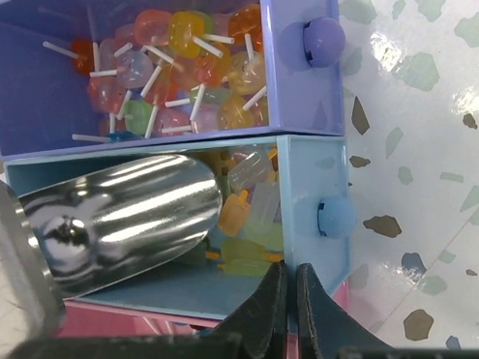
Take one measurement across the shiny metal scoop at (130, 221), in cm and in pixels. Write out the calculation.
Actual span ≈ 5.5 cm
Opposite edges: (109, 168), (149, 269)
Apparent span = √((149 - 109)² + (269 - 168)²) = 109 px
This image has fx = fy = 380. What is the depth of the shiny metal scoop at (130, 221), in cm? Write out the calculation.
Depth = focal length · actual span / apparent span = 380 · 5.5 / 109 = 19.2 cm
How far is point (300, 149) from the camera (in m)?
0.144
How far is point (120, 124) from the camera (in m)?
0.242
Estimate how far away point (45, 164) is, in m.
0.209
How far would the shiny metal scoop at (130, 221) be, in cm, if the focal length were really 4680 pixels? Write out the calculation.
Depth = focal length · actual span / apparent span = 4680 · 5.5 / 109 = 236.1 cm
